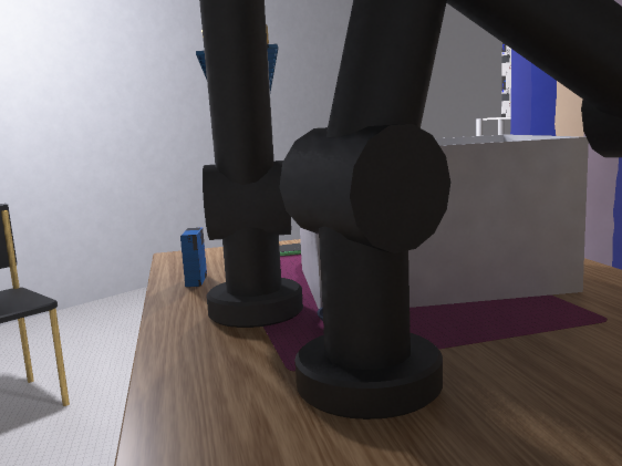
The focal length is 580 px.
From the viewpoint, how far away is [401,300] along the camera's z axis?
1.736 feet

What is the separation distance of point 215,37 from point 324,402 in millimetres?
438

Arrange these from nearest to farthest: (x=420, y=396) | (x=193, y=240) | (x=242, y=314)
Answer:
1. (x=420, y=396)
2. (x=242, y=314)
3. (x=193, y=240)

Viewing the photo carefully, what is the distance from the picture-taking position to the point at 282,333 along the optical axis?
732 millimetres

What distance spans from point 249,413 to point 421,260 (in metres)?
0.358

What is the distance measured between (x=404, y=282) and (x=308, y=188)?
0.406ft

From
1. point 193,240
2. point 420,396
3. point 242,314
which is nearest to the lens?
point 420,396

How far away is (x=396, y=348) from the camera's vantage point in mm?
534

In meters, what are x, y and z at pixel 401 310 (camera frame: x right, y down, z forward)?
(0.082, 0.071, 0.531)

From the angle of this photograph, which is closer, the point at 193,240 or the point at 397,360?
the point at 397,360

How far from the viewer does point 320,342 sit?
601 mm

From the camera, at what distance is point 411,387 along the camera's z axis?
508 mm

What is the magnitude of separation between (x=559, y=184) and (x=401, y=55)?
1.352ft

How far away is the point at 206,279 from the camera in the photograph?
102.0 centimetres

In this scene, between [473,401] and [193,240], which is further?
[193,240]

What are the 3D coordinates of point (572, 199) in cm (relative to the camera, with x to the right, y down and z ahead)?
(36.4, -4.6, 80.6)

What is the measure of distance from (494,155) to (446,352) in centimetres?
28.9

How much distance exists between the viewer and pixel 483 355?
0.633 m

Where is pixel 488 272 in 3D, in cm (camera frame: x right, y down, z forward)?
(24.8, 5.6, 81.1)

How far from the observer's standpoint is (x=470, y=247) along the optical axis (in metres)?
0.801

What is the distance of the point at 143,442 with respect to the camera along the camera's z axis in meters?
0.495

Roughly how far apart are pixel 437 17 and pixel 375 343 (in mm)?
294
